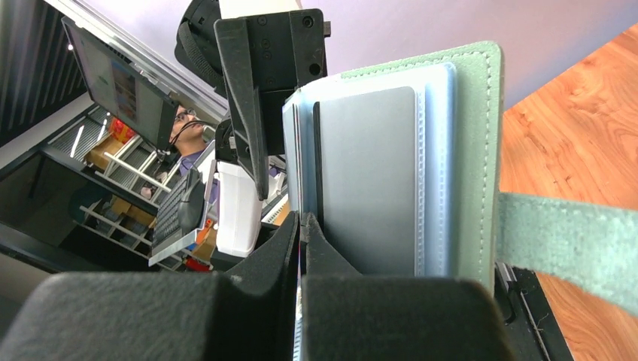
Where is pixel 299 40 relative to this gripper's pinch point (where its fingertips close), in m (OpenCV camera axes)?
(-0.005, -0.110, 0.062)

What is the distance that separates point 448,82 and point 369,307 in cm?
9.1

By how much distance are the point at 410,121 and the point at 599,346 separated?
1.239 feet

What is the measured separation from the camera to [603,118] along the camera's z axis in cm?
45.3

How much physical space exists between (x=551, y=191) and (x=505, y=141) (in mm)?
147

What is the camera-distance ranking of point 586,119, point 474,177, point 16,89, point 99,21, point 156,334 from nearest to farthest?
1. point 156,334
2. point 474,177
3. point 586,119
4. point 99,21
5. point 16,89

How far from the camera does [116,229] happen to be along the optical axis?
4107 millimetres

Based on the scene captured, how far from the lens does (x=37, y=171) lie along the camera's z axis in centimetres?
380.8

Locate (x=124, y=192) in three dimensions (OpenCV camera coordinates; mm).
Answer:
(-2399, 170, 4028)

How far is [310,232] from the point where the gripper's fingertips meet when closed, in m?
0.034

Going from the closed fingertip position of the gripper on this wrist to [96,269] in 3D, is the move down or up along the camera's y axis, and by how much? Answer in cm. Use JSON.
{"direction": "down", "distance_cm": 97.6}

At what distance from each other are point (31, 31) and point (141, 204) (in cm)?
206.4

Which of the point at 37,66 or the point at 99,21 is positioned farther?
the point at 37,66

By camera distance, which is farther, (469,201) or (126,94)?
(126,94)

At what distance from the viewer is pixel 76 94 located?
4160mm

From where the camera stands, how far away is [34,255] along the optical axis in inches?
125.67

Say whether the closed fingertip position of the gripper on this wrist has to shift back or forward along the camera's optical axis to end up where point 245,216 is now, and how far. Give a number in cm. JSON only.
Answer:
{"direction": "forward", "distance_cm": 27.9}

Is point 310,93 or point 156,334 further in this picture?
point 310,93

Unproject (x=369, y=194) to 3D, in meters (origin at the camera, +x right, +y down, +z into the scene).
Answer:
(0.021, 0.006, 0.125)

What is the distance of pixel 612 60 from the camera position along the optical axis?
49.5cm

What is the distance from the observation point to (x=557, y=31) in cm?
54.5

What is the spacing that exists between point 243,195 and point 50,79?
442.9cm

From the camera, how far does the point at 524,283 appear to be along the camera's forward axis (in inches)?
16.64

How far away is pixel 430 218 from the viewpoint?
0.369 ft

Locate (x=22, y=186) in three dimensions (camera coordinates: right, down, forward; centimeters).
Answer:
(-333.3, 9.4, 363.5)

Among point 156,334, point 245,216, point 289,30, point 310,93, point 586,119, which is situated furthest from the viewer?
point 586,119

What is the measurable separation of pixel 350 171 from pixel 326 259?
0.049m
